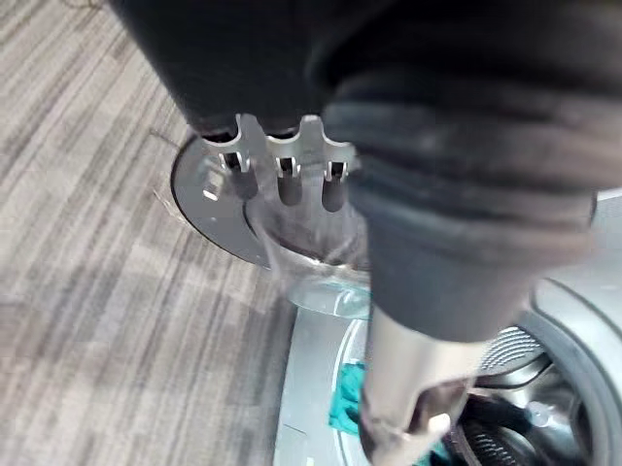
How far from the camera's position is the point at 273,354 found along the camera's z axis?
67.1 cm

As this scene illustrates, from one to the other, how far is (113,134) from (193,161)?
1.315 ft

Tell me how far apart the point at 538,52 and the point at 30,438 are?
2.120 feet

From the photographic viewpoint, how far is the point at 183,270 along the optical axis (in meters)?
0.58

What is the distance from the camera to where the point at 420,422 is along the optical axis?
0.09 meters

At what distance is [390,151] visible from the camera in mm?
63

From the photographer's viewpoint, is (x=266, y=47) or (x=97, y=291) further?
(x=97, y=291)

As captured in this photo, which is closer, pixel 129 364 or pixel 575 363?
pixel 575 363

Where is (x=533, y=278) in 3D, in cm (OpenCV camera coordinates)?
(4.8, 0.8, 6.6)

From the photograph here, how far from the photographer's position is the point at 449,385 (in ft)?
0.26

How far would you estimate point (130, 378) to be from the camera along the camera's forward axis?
495mm

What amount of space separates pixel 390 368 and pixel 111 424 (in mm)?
581

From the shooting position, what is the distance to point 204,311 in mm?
592

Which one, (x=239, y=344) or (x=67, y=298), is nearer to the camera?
(x=67, y=298)

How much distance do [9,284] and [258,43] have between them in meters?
0.57

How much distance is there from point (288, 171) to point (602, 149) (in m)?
0.17

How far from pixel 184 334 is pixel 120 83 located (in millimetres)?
495

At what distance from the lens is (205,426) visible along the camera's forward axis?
0.55 metres

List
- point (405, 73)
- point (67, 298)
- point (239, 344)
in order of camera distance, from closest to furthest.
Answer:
point (405, 73)
point (67, 298)
point (239, 344)

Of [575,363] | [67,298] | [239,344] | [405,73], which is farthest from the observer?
[239,344]

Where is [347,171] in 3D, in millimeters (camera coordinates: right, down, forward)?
(10, -25, 103)

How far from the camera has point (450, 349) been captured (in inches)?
2.72

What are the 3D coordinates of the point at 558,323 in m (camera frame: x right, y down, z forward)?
(0.293, 0.100, 0.361)
